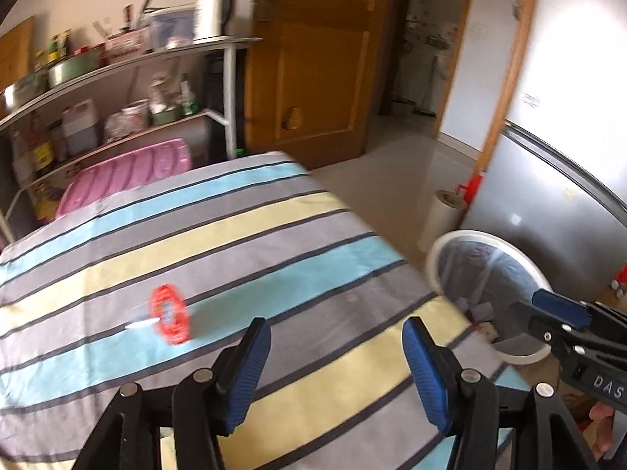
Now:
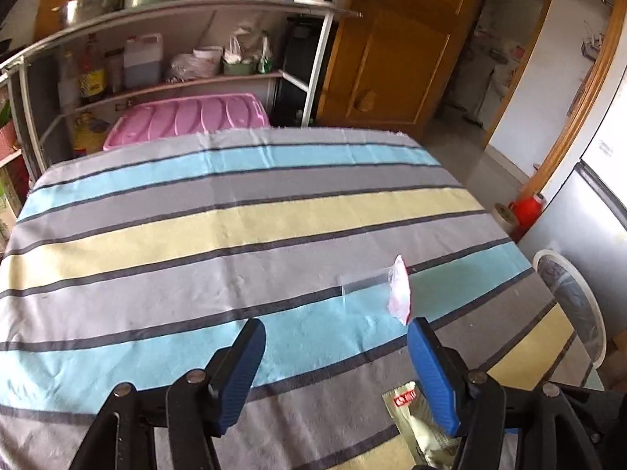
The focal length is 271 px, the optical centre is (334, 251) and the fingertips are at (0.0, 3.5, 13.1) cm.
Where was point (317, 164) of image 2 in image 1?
[166, 211]
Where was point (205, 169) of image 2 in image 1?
[88, 236]
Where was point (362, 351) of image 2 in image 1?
[150, 365]
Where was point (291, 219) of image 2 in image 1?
[129, 266]
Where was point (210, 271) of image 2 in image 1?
[76, 313]
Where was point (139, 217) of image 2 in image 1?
[48, 281]
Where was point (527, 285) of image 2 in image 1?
[374, 288]
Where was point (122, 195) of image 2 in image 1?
[41, 266]
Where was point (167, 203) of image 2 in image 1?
[63, 268]
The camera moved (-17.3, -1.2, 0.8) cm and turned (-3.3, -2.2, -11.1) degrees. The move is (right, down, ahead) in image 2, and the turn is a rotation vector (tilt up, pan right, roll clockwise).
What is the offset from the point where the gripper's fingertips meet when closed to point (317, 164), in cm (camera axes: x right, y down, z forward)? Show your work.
Match in image 1: (166, 211)
Lens distortion: too large to triangulate
Depth: about 29.6 cm
Right of the camera: about -2.0 cm
Down from the camera: about -9.9 cm
From the fingertips = (right, down, depth) - fingertips = (-2.0, -9.9, 29.6) - (0.0, 3.5, 13.1) = (-2.0, -13.4, 16.5) cm
Between the fingers? no
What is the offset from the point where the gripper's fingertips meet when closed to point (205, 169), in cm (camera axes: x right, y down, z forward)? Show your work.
Match in image 1: (88, 236)
Lens distortion: too large to triangulate
Depth: about 24.7 cm
Right of the camera: about -13.4 cm
Down from the camera: about -8.5 cm
From the fingertips = (right, down, depth) - fingertips = (-13.4, -8.5, 24.7) - (0.0, 3.5, 13.1) = (-13.4, -12.0, 11.6) cm
Between the fingers? no
